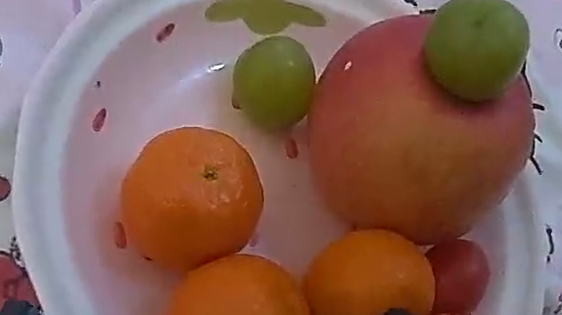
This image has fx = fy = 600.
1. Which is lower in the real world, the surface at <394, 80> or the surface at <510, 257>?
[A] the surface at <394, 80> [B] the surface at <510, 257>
[B]
